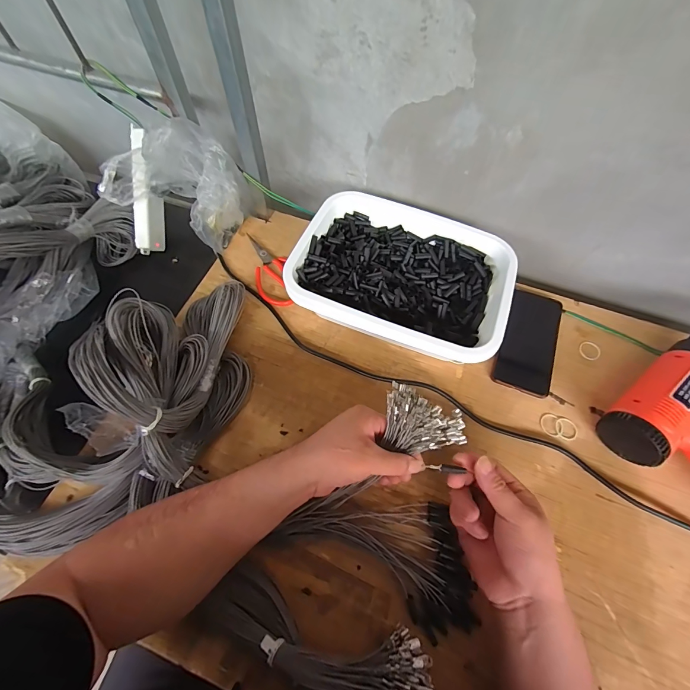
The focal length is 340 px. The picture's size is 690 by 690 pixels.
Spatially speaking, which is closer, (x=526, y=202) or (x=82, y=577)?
(x=82, y=577)

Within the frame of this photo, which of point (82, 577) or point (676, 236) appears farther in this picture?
point (676, 236)

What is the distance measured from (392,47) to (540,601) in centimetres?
60.7

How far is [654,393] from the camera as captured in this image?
0.41 m

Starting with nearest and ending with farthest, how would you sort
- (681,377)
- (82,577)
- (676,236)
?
(82,577), (681,377), (676,236)

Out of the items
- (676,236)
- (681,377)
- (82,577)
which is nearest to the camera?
(82,577)

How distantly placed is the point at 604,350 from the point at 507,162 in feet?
1.01

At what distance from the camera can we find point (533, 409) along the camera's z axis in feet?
1.52

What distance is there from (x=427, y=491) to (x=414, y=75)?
519 millimetres

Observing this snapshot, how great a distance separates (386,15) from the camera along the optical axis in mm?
394

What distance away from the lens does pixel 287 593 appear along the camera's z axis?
37.1 cm

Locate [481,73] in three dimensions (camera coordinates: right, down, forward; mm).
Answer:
(162, -322, 408)

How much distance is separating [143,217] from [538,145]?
619mm

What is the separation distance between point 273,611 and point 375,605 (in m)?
0.11

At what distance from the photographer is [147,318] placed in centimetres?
43.2

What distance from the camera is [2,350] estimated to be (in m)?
0.52

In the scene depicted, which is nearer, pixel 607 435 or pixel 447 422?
pixel 447 422

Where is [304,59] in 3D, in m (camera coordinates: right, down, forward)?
(-0.054, -0.383, 0.461)

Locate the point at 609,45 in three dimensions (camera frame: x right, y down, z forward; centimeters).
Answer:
(26.8, -30.3, 34.9)

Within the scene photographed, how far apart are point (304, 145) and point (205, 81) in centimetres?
17.8

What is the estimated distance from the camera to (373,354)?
0.50 meters

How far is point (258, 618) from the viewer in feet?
1.14

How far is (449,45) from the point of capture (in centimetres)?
39.8
